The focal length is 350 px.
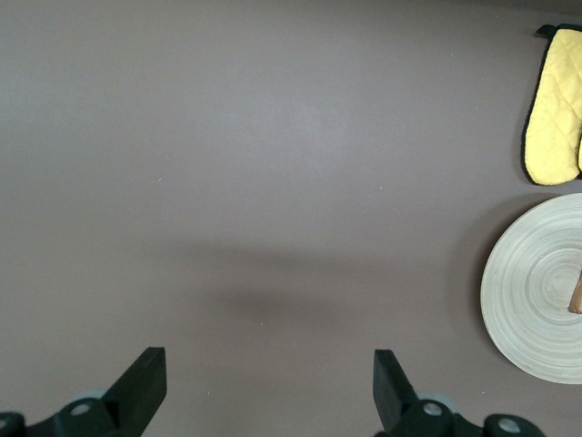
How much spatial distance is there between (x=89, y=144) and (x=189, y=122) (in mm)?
159

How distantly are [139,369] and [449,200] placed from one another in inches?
20.56

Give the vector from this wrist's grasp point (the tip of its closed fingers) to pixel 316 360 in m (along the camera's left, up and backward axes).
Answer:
(-0.048, -0.164, -0.413)

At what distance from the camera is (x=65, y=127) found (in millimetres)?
535

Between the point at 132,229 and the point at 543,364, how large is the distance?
68.8 cm

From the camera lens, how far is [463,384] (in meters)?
0.584

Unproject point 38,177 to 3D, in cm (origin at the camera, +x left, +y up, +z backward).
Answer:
(39.8, 7.0, -54.4)

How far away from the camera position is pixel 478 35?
519mm

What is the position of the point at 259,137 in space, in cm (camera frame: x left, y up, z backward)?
(5.2, 13.0, -53.6)

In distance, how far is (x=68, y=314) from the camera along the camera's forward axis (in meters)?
0.570

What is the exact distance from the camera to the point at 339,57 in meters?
0.522

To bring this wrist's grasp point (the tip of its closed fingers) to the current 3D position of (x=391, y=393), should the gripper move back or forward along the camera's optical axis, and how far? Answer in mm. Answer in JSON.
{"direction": "back", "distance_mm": 43}

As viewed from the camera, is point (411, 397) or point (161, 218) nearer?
point (411, 397)

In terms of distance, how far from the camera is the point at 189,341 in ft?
1.880

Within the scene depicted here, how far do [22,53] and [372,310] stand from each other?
0.664m

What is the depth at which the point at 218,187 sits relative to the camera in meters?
0.545

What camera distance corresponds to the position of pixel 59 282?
1.849 feet

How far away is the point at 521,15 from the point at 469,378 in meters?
0.571

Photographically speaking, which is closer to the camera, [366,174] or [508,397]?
[366,174]

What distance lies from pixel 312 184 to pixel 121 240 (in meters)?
0.314

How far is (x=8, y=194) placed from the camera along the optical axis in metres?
0.547

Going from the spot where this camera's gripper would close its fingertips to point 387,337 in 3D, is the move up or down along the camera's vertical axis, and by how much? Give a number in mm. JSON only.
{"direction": "down", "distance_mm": 125}

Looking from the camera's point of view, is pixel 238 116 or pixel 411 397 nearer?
pixel 411 397

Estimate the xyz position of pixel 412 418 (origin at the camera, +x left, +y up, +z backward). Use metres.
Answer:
(-0.034, -0.057, -0.102)

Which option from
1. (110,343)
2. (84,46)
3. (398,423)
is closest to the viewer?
(398,423)

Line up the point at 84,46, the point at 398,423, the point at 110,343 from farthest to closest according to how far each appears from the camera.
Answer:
the point at 110,343 > the point at 84,46 > the point at 398,423

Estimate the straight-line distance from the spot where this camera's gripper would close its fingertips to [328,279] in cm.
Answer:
40.4
